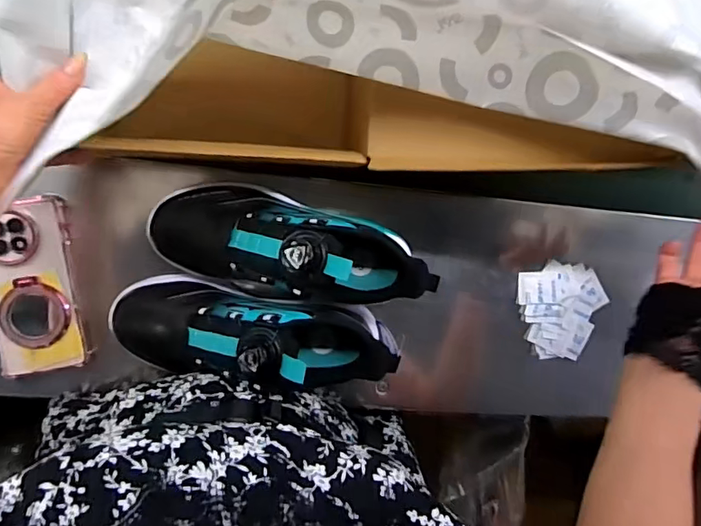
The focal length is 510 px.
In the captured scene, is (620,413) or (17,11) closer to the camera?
(17,11)

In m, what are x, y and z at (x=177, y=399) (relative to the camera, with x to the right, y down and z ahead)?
(-0.140, 0.111, 0.415)

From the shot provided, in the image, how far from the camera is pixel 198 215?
0.455m

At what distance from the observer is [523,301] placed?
1.808 ft

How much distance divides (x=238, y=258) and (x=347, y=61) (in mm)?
183

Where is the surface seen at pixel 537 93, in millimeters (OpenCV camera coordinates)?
(136, -123, 370)

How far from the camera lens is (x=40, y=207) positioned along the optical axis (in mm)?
469

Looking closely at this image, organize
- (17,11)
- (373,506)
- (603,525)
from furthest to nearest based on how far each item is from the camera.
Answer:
(603,525), (17,11), (373,506)

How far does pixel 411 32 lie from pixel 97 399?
0.413 meters

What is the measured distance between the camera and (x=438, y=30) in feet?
1.208

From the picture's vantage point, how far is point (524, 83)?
0.369 metres

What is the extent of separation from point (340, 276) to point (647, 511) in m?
0.278

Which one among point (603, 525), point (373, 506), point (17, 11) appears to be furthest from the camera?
point (603, 525)

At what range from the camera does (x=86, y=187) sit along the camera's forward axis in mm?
540

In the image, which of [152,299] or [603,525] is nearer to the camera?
[603,525]

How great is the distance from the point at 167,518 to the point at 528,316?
43.3cm

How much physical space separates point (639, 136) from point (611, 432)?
0.724 feet

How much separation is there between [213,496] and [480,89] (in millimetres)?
324

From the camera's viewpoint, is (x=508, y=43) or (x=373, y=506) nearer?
(x=373, y=506)

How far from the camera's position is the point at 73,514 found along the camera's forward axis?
0.741 ft

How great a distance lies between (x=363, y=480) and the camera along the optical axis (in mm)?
274

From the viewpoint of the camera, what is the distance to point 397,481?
275mm

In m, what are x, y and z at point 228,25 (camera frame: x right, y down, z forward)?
(-0.096, -0.186, 0.400)
